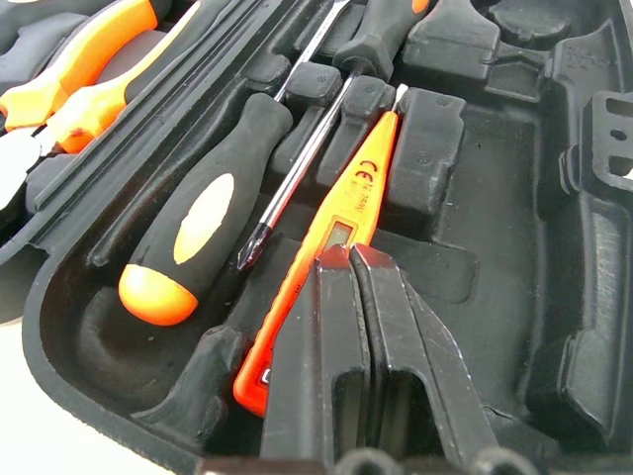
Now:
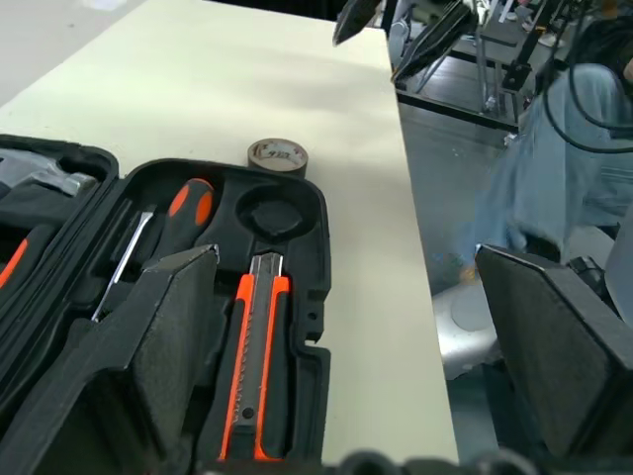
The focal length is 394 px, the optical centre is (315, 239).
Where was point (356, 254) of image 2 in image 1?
out of view
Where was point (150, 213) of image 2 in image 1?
[345, 2]
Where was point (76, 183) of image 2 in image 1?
out of view
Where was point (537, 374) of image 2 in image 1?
on the gripper
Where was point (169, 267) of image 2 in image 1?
on the gripper
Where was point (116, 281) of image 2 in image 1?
[304, 61]
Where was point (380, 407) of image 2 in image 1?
out of view
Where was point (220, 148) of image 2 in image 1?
out of view
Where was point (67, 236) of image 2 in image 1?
[245, 3]
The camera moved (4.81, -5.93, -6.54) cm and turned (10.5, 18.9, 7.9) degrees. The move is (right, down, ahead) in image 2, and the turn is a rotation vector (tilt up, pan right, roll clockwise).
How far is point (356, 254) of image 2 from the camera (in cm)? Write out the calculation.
Same point in image 1: out of view, so can't triangulate
Depth by eye ≈ 28.8 cm
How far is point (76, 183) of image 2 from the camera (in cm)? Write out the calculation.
Same point in image 1: out of view, so can't triangulate
Depth by eye ≈ 26.2 cm
